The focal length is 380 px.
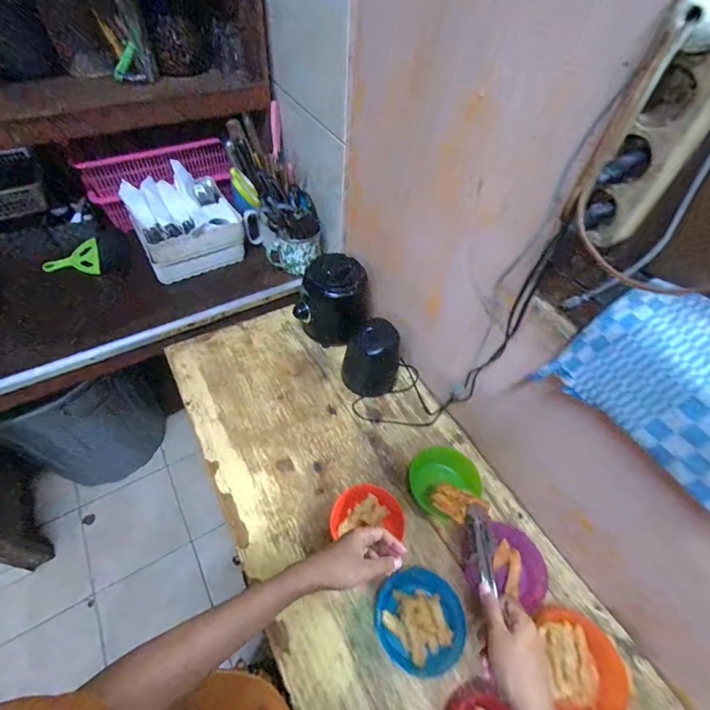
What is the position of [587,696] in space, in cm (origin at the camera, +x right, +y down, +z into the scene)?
(29.7, 43.8, 48.7)

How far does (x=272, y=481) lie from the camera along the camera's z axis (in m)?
0.644

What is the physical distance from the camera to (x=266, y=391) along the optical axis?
2.465 ft

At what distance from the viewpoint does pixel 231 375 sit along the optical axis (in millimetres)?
769

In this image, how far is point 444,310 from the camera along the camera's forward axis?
0.643 m

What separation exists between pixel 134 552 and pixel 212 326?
919mm

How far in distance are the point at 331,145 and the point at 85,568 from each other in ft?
4.749

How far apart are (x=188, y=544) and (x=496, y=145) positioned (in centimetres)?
138.1

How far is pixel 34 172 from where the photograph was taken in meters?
0.829

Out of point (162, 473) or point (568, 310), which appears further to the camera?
point (162, 473)

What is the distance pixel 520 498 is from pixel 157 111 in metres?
1.127

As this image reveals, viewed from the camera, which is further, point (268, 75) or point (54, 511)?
point (54, 511)

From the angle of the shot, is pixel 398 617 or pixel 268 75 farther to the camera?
pixel 268 75

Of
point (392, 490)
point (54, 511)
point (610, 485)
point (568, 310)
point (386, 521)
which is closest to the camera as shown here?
point (568, 310)

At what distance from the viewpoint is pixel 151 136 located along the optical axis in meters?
0.907

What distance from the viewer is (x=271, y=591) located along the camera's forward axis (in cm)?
38.6

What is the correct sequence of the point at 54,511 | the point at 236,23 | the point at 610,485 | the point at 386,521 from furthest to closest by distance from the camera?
the point at 54,511
the point at 236,23
the point at 386,521
the point at 610,485

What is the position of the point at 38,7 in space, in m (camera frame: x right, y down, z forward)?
(-0.524, -0.575, 0.622)

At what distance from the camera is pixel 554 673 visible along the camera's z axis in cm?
49.0

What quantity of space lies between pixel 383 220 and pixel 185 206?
20.25 inches

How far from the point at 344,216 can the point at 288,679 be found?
2.578ft

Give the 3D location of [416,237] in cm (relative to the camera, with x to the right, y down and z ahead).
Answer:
(10.1, -19.4, 63.0)

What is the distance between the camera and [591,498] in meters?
0.523
